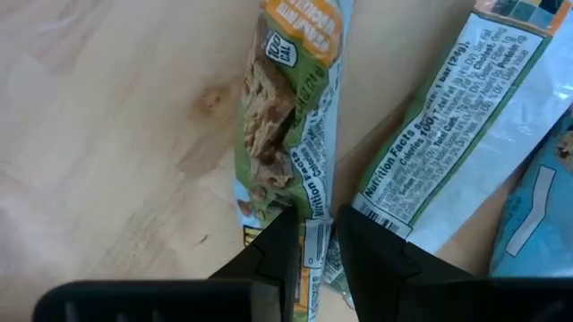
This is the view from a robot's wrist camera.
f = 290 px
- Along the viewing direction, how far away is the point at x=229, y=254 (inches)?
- 5 inches, roughly.
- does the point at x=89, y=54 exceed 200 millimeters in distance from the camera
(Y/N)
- N
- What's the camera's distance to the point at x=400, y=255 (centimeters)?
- 7 centimeters, roughly.
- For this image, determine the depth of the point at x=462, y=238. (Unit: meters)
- It's about 0.14 meters away.
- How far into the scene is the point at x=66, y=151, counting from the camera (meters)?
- 0.11 meters.
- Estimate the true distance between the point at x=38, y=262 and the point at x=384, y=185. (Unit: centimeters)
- Looks like 16 centimeters.
